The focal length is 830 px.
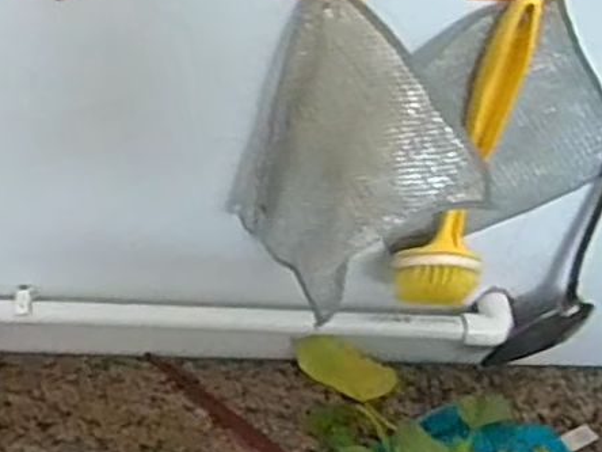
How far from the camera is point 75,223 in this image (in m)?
0.69

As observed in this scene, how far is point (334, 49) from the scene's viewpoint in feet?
1.66

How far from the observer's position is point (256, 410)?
0.75 meters

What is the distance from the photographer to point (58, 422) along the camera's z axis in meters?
0.70

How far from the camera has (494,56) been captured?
0.54m

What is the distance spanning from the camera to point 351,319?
2.351 feet

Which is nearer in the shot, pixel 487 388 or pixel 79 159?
pixel 79 159

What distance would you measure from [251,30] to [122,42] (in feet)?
0.33

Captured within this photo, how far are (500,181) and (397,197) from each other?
0.15 m

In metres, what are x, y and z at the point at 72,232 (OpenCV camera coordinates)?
(-0.195, 0.006, 0.686)

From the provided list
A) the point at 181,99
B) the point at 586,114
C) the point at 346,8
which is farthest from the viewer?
the point at 181,99

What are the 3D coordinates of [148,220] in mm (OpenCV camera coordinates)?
(-130, -5, 694)

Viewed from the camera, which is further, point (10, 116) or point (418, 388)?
point (418, 388)

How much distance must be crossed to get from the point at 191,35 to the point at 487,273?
0.32 metres

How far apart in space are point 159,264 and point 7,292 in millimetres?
130

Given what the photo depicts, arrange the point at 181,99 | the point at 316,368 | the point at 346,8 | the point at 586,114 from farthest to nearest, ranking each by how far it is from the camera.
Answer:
the point at 316,368
the point at 181,99
the point at 586,114
the point at 346,8

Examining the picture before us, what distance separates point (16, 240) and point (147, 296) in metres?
0.12

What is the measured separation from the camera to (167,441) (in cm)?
70.6

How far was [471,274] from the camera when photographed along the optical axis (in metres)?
0.65

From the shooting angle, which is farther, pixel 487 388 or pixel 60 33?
pixel 487 388

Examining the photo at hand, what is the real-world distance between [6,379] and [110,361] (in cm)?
9.5

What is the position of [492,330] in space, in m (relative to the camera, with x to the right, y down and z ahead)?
(0.158, 0.088, 0.727)

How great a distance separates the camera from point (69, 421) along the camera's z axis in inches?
27.78
